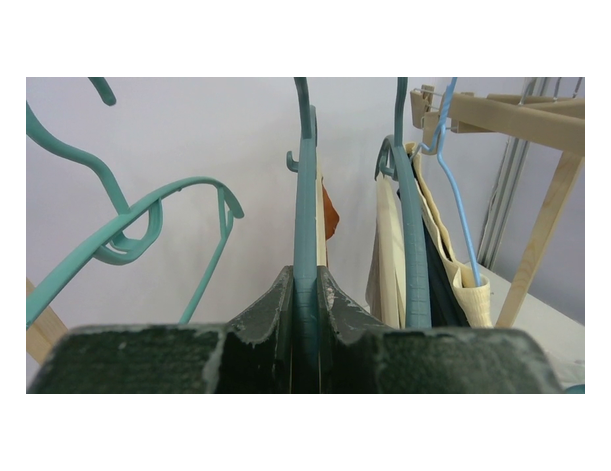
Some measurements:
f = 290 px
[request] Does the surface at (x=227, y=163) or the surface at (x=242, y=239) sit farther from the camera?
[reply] The surface at (x=242, y=239) sits farther back.
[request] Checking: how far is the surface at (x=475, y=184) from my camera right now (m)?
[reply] The surface at (x=475, y=184) sits about 0.706 m away.
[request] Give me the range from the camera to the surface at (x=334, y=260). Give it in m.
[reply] It's 0.615 m away.
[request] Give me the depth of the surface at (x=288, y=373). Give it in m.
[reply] Estimated at 0.098 m.
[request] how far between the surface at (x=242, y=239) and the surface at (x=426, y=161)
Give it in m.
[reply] 0.413 m
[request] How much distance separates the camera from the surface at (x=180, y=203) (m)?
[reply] Depth: 0.433 m.
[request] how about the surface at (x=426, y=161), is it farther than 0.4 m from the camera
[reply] Yes
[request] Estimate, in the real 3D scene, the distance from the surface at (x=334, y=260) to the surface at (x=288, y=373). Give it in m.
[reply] Roughly 0.520 m.
